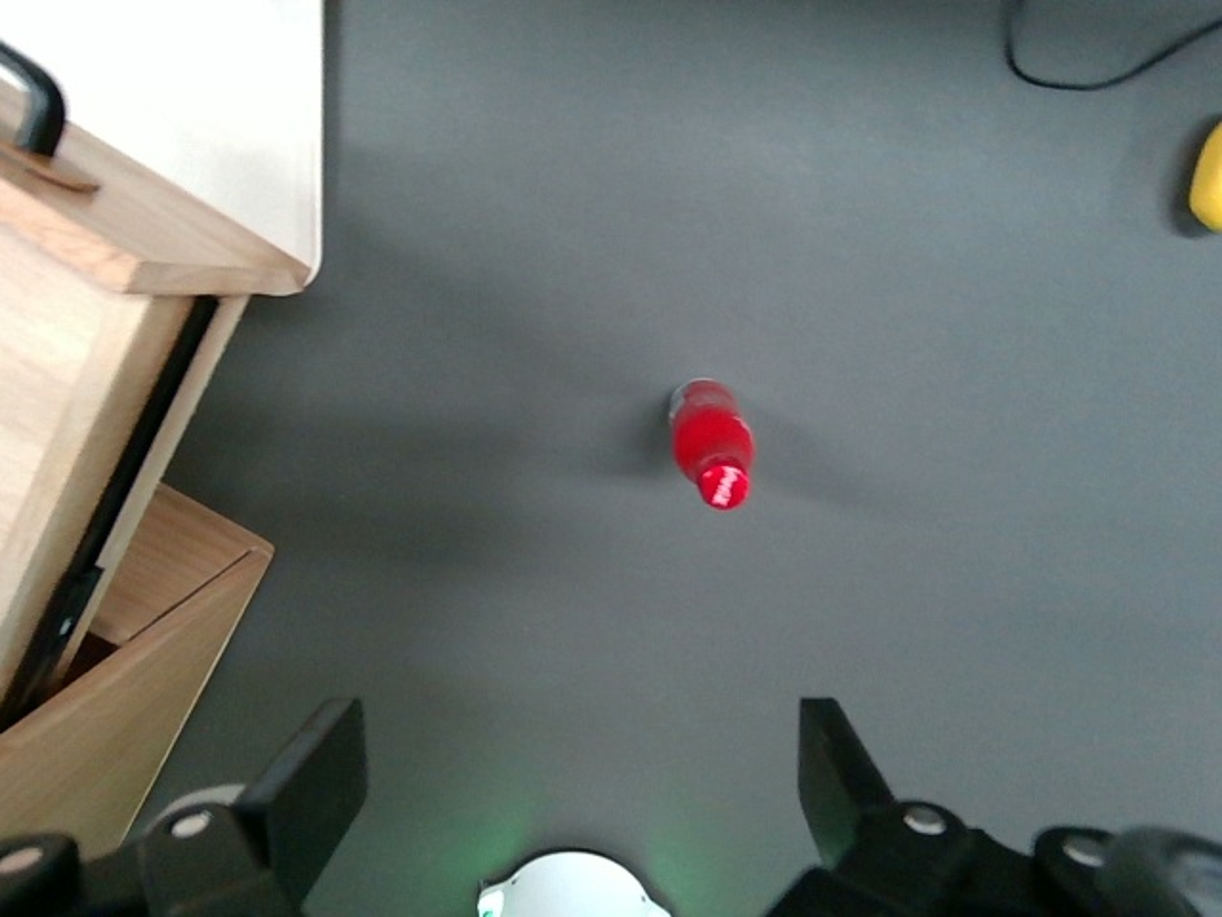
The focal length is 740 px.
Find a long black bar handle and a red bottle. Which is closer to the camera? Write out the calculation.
Long black bar handle: pixel (41, 132), depth: about 29.0 cm
Red bottle: pixel (711, 434), depth: about 44.8 cm
Compare the depths: 29.0 < 44.8
Closer: long black bar handle
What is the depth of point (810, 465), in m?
0.596
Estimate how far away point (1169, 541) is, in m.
0.607
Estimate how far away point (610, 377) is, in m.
0.580
